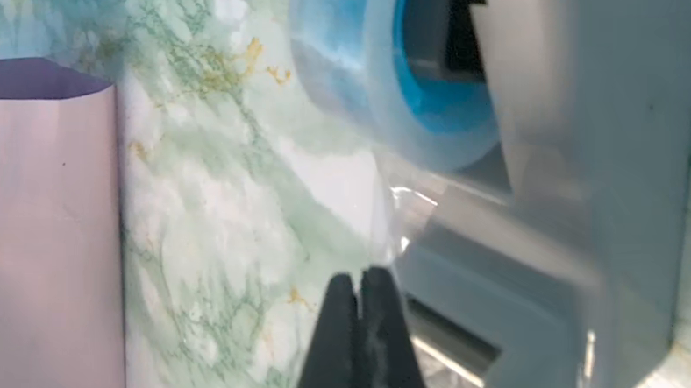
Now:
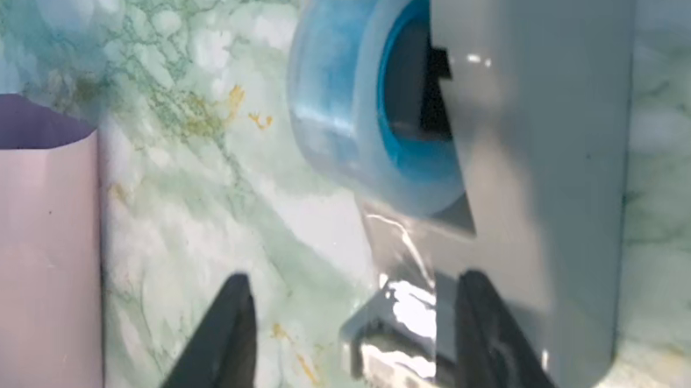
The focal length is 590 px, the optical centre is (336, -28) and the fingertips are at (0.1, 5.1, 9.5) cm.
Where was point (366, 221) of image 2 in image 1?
[387, 182]
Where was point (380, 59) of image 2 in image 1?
out of view
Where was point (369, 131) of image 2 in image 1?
[383, 73]
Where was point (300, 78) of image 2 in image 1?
[303, 11]
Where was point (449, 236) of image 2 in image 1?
[478, 195]
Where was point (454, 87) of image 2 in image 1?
[489, 16]
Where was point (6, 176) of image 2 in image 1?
[18, 125]
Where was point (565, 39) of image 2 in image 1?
out of view
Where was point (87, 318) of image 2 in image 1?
[105, 274]
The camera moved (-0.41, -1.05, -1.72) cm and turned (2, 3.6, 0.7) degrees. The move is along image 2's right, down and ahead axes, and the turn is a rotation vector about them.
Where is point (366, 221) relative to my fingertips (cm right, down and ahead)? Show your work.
Match in image 1: (387, 182)
Lens distortion: small, but non-square pixels can throw off triangulation
Depth ≈ 13.6 cm
Right of the camera ≈ 0.7 cm
Down from the camera ≈ 5.4 cm
From the fingertips = (right, down, depth) - fingertips = (0.7, 5.4, 13.6) - (0.1, 5.1, 9.5) = (0.6, 0.3, 4.1) cm
Between the fingers? no
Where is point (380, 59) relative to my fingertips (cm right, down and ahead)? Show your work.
Match in image 1: out of view, so can't triangulate
Depth ≈ 10.3 cm
Right of the camera = (x - centre x) × depth / focal length = (380 - 336) × 10.3 / 590 = 0.8 cm
Down from the camera = (y - centre y) × depth / focal length = (59 - (-28)) × 10.3 / 590 = 1.5 cm
From the fingertips = (right, down, depth) - fingertips = (0.8, 1.5, 10.3) - (0.1, 5.1, 9.5) = (0.7, -3.6, 0.8) cm
Between the fingers? no
